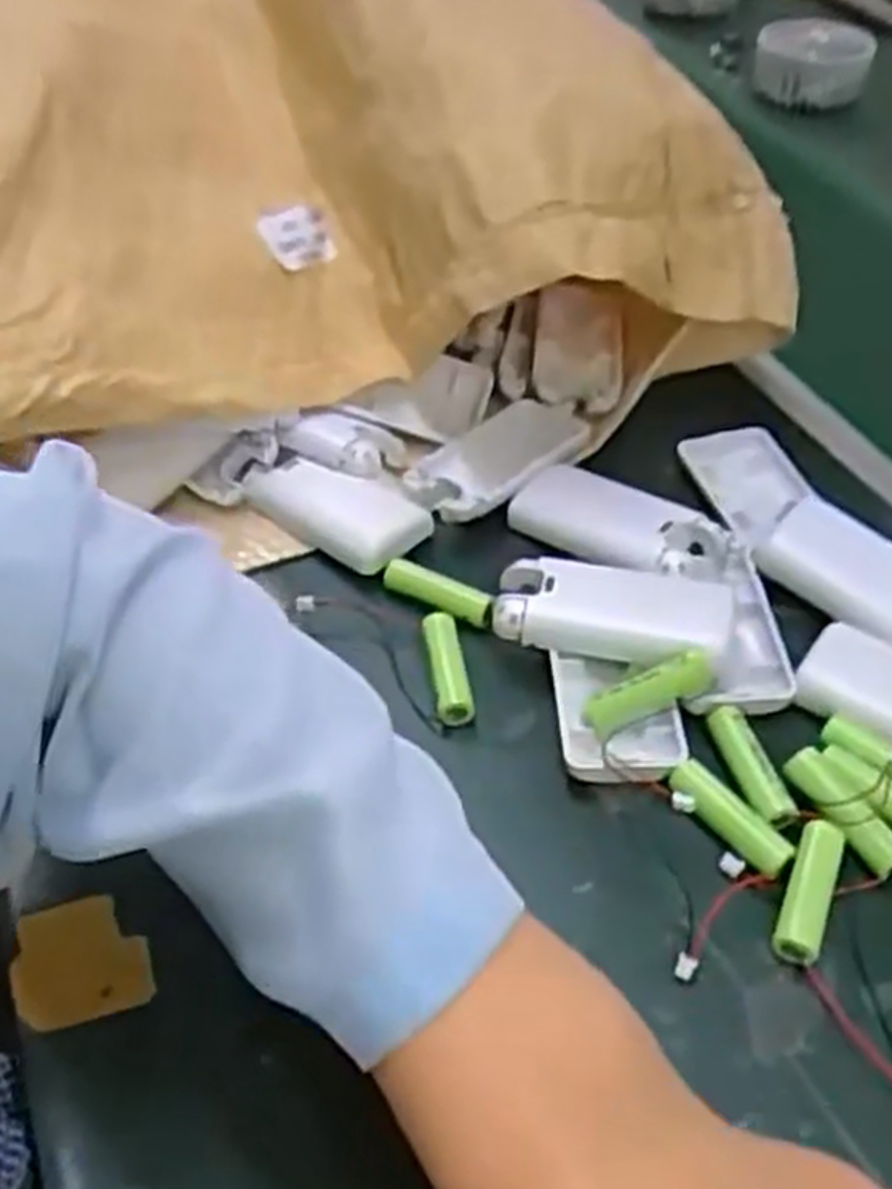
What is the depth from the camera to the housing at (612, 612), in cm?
45.2
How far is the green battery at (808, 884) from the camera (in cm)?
37.6
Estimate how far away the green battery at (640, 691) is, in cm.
42.5
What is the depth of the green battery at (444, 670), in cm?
45.1
